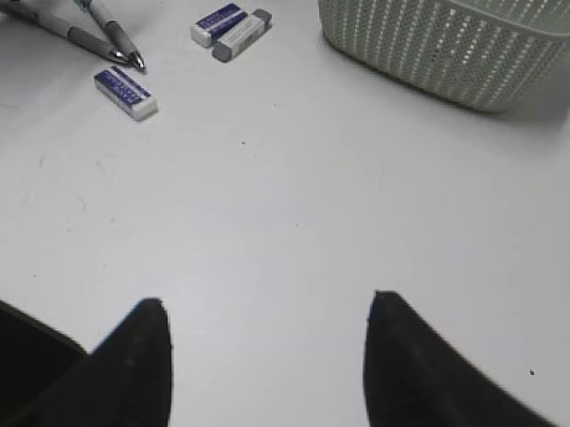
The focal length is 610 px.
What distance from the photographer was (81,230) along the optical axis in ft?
1.257

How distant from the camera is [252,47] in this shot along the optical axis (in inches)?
19.66

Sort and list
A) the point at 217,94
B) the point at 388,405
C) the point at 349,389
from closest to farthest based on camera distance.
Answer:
the point at 388,405, the point at 349,389, the point at 217,94

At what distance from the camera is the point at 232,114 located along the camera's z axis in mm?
454

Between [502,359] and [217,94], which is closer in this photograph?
[502,359]

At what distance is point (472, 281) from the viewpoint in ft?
1.277

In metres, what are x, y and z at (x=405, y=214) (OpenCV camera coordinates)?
(0.082, 0.000, 0.416)

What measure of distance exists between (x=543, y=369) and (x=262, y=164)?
0.220 m

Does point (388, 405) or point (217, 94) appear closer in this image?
point (388, 405)

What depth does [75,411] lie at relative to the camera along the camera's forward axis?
79 mm

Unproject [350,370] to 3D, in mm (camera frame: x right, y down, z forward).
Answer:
(37, 89, 347)

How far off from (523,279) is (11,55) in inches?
15.83

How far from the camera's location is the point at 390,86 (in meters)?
0.489

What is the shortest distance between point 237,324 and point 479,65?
25.2cm

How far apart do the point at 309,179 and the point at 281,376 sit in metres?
0.144

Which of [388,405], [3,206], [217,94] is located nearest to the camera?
[388,405]

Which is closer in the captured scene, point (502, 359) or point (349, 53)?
point (502, 359)

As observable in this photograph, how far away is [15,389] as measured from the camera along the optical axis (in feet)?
3.275

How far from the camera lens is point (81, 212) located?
15.37 inches

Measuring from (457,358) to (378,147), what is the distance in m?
0.365

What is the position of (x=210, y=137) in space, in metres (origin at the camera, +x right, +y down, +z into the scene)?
(-0.054, -0.055, 0.438)

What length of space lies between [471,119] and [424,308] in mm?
175

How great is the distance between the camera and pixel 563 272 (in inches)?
15.78
